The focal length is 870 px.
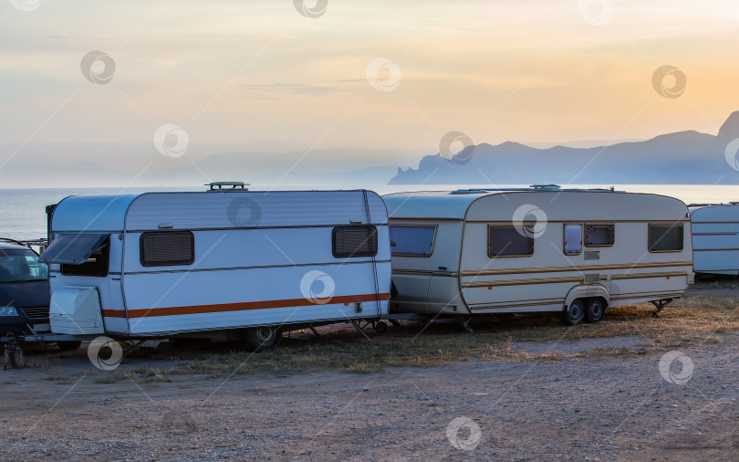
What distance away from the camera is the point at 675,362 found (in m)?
12.0

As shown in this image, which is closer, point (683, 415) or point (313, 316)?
point (683, 415)

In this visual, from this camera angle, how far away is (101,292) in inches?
481

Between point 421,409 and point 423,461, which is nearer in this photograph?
point 423,461

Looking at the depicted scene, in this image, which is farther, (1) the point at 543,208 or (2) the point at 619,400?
(1) the point at 543,208

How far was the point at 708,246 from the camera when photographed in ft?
89.9

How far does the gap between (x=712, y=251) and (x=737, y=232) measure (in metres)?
0.94

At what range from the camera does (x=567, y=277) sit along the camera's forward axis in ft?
53.8

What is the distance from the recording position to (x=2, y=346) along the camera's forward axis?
44.6 feet

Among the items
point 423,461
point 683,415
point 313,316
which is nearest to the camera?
point 423,461

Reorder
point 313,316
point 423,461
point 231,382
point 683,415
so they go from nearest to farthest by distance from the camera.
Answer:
point 423,461
point 683,415
point 231,382
point 313,316

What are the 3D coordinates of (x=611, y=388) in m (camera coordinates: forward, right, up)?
(10.11, 2.83, -1.84)

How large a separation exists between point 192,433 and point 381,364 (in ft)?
14.5

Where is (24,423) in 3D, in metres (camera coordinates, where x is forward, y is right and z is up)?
(8.41, -3.35, -1.86)

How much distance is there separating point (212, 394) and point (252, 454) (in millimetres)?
2694

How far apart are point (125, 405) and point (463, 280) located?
23.5ft

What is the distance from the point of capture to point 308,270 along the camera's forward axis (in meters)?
13.5

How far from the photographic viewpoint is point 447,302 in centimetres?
1503

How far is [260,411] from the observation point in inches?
353

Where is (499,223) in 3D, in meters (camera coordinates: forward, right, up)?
(15.40, 2.31, 0.14)

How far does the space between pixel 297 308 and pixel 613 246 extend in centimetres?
703

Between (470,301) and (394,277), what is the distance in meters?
1.56

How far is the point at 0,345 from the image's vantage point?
13.6 m
